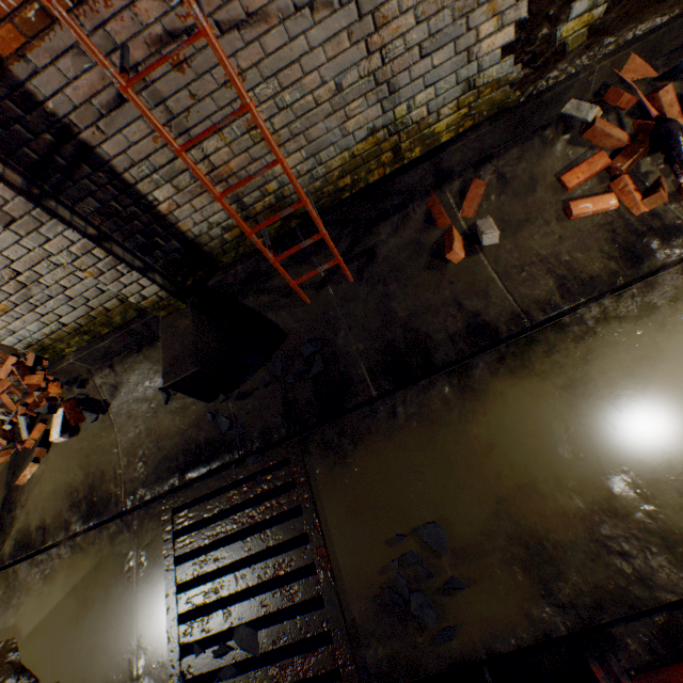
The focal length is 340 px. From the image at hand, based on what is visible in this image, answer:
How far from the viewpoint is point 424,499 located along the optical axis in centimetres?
238

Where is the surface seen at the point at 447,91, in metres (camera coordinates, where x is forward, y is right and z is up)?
(2.40, 0.75, 1.76)

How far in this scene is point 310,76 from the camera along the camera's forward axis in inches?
81.2

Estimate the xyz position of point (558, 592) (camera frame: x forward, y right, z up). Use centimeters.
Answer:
(196, 124, -144)

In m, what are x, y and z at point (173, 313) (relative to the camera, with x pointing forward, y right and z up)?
(3.02, -1.48, 0.25)

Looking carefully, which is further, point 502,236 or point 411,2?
point 502,236

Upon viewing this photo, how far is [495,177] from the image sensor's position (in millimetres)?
2770

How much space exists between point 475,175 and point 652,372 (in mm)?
1903

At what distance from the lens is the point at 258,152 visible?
7.64 ft

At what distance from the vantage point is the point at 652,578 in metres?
1.85

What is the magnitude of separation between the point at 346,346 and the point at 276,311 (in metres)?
0.73

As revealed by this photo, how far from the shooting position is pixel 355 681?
2074 mm

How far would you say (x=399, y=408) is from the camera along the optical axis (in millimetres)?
2703

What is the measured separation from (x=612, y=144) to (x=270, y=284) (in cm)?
292

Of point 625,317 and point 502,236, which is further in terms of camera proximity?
point 502,236

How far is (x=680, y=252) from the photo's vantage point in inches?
92.0

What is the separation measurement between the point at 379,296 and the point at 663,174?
89.2 inches

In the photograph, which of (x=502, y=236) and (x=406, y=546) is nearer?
(x=406, y=546)

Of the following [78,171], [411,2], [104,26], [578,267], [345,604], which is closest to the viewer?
[104,26]

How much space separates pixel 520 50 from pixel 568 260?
148cm

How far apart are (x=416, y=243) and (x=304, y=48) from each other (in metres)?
1.52

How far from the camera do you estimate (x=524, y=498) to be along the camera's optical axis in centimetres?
219

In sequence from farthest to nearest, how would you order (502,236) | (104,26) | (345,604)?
1. (502,236)
2. (345,604)
3. (104,26)
